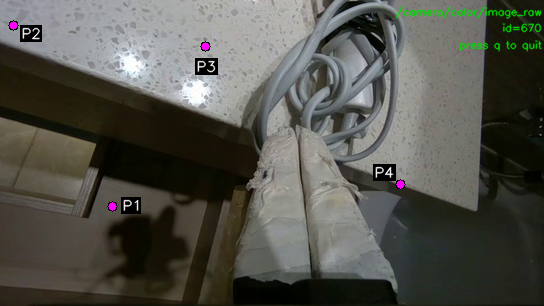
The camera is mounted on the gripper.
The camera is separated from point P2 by 15.0 cm.
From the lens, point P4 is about 25.4 cm away.
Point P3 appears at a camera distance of 19.8 cm.
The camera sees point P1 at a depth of 65.3 cm.
